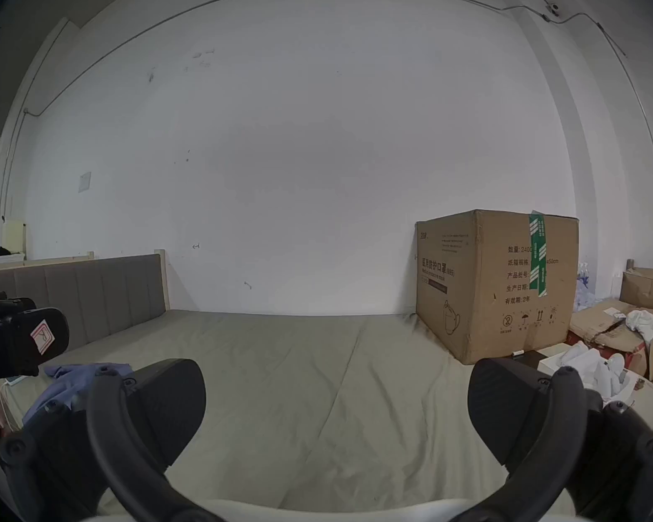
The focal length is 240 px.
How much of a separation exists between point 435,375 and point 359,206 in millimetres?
886

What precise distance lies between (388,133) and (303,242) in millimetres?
773

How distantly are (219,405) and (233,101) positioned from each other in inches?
61.57

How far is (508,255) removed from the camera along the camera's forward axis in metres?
0.59

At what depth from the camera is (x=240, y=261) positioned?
1.27 meters

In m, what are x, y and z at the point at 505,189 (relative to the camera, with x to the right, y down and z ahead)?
(1.100, -0.429, 1.139)

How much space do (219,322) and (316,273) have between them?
571mm

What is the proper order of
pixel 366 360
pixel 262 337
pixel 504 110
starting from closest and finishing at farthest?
1. pixel 366 360
2. pixel 262 337
3. pixel 504 110

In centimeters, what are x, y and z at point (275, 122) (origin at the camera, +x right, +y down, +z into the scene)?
(-30.3, -79.7, 119.4)

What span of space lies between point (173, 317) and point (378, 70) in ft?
6.28

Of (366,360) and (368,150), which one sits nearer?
(366,360)

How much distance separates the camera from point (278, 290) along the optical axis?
4.173ft

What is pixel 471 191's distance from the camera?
115.7cm

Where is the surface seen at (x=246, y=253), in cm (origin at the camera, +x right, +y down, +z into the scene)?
(-44.6, -4.1, 126.5)

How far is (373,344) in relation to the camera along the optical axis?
858mm

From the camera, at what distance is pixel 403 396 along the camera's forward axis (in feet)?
1.72

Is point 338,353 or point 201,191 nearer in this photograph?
point 338,353

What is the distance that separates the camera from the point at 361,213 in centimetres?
121.6

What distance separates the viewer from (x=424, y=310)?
1.08m

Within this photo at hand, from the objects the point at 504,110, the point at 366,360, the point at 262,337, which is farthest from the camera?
the point at 504,110

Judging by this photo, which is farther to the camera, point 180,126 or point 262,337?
point 180,126

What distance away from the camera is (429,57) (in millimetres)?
1082

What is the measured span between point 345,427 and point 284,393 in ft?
0.66
